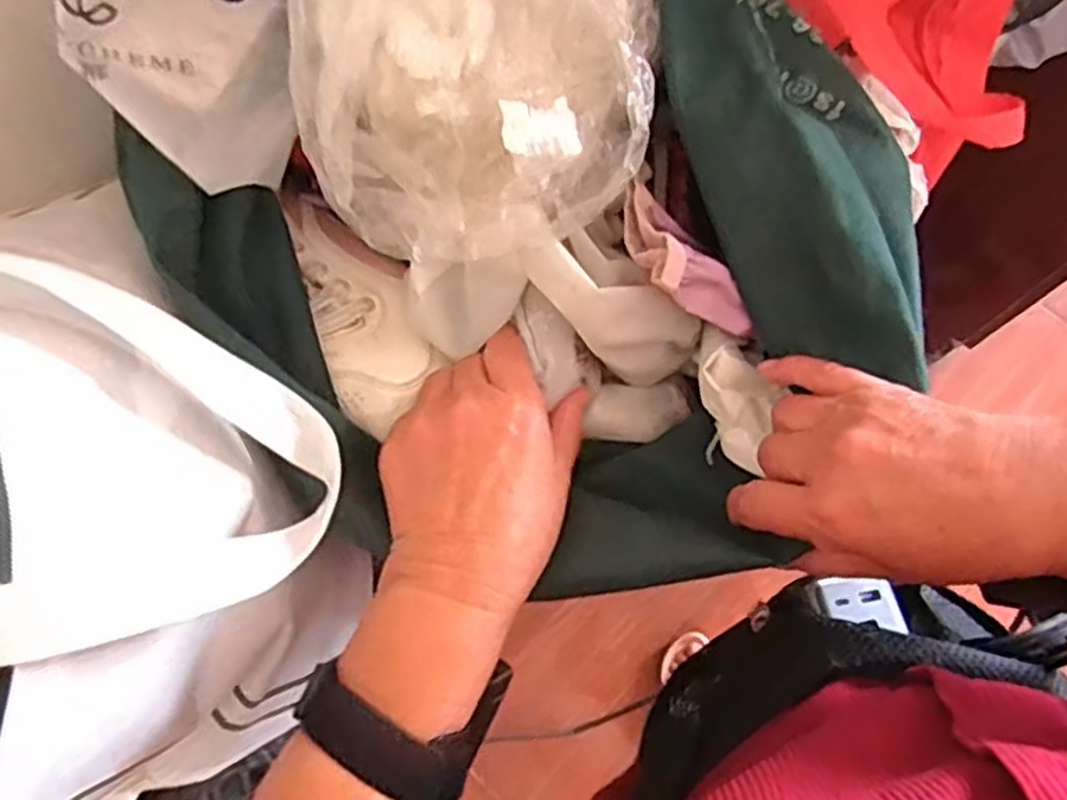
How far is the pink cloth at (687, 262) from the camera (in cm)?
36.5
